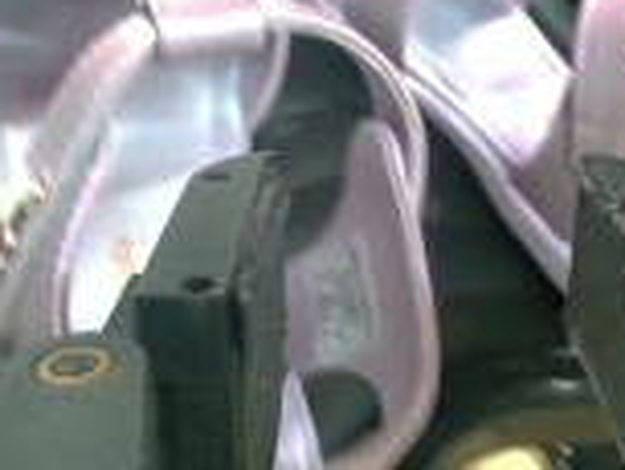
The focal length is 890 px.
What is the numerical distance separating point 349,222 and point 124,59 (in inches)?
1.97

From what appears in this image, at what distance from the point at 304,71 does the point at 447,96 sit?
36 mm

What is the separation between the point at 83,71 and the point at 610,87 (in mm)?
109

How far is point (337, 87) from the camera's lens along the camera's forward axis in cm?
21.8

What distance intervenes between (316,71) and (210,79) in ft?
0.12

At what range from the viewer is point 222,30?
0.13 metres

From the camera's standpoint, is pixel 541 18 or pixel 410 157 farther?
pixel 541 18

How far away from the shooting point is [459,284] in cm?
21.0

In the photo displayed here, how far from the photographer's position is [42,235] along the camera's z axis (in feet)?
0.41

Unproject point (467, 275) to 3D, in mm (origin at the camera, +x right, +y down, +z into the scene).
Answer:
(38, 10, 211)

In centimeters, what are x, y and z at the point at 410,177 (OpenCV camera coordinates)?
(1.6, -0.9, 14.5)

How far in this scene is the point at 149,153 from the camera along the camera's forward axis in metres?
0.18

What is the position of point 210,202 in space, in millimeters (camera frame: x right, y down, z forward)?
(-11, -4, 98)

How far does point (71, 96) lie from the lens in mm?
126

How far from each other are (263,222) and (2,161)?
91 mm

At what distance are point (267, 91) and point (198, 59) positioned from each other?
64 millimetres

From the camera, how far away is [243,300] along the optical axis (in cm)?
8.2

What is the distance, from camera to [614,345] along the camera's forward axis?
3.75 inches

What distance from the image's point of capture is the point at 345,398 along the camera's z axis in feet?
0.57
